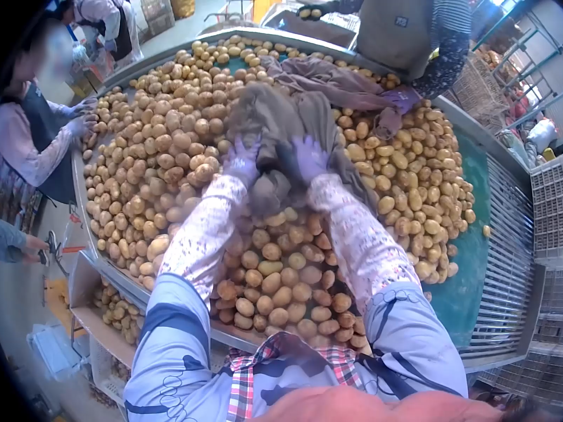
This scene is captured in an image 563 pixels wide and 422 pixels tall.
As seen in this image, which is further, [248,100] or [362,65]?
[362,65]

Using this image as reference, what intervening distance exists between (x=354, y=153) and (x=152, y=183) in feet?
1.789

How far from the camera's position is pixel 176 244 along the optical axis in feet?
0.939

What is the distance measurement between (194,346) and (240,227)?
33.9cm

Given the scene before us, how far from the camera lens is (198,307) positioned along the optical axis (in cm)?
23.4

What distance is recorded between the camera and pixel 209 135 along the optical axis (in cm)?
55.9

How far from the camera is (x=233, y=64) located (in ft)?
2.250

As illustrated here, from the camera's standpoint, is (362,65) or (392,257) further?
(362,65)

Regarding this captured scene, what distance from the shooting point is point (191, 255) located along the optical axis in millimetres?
283

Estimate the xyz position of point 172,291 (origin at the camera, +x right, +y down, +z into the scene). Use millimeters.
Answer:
(-136, 96, 227)

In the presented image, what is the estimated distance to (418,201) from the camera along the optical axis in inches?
19.15

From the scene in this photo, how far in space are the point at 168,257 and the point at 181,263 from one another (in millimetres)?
24

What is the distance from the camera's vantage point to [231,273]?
1.582ft

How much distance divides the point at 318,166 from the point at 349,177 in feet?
0.400

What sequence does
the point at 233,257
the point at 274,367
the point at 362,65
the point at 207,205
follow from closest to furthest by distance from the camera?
the point at 274,367 → the point at 207,205 → the point at 233,257 → the point at 362,65

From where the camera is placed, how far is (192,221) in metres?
0.326

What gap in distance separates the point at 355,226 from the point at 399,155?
1.058 ft

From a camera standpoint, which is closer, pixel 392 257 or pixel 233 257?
pixel 392 257

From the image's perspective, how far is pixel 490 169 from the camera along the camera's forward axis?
0.596m

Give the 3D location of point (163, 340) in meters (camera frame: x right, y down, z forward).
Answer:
(-0.127, 0.133, 0.172)

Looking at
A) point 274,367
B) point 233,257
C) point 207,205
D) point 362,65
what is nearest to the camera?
point 274,367

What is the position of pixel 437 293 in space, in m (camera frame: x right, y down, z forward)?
(0.484, 0.263, 0.512)

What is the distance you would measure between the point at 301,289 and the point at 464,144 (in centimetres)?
83.2
